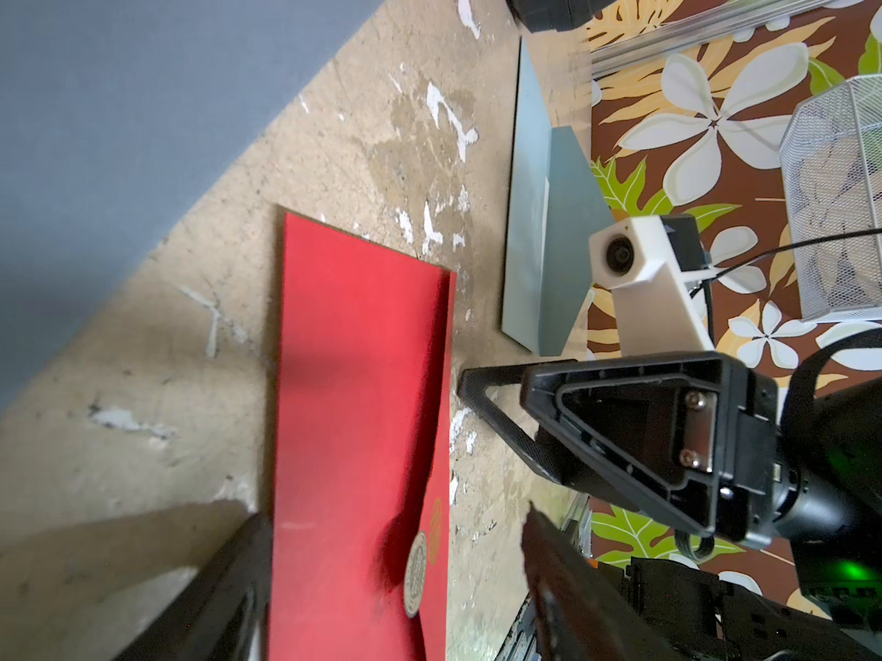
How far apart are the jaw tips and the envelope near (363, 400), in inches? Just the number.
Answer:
2
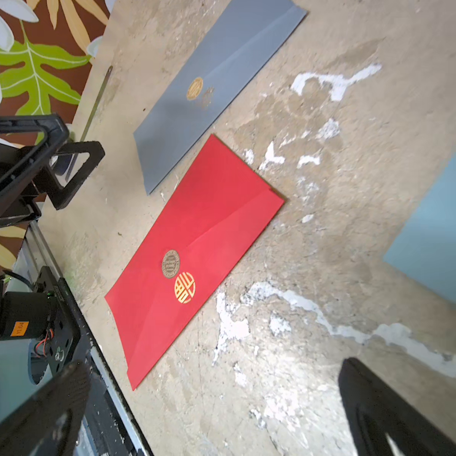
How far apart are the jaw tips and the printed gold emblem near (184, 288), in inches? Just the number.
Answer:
5
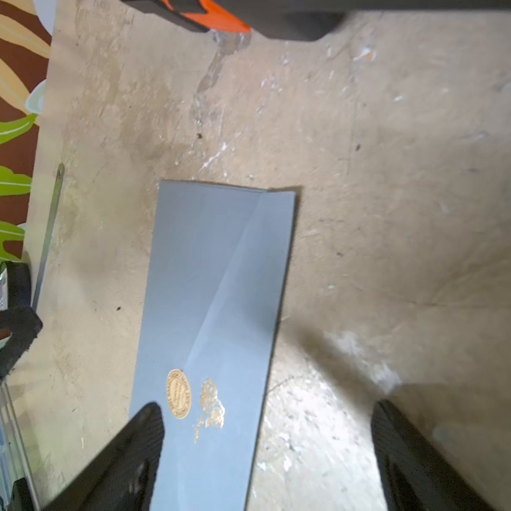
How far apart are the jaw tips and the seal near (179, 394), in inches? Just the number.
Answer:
4
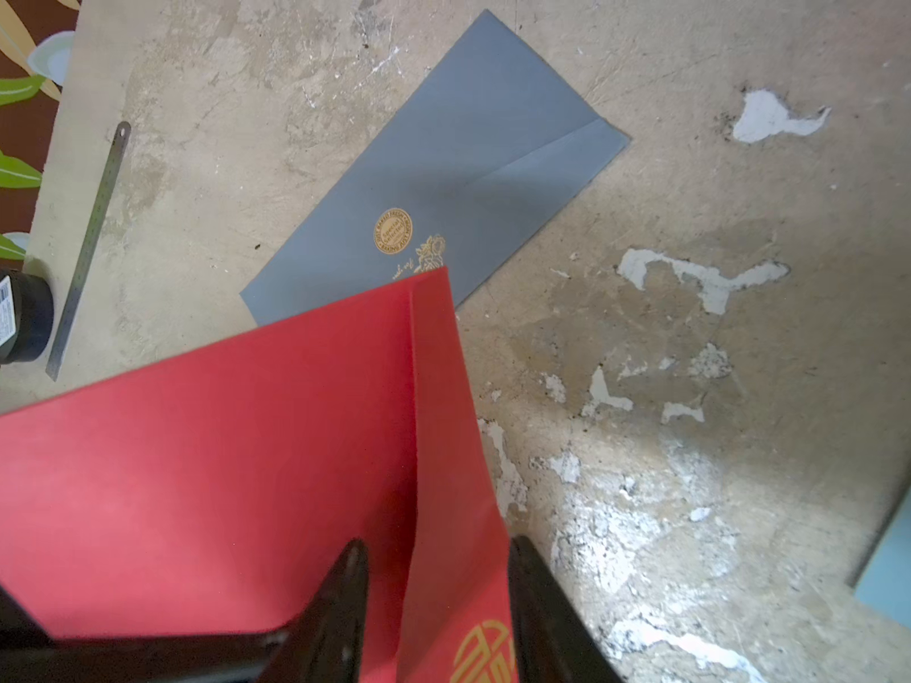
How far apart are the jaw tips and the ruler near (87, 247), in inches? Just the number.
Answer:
16
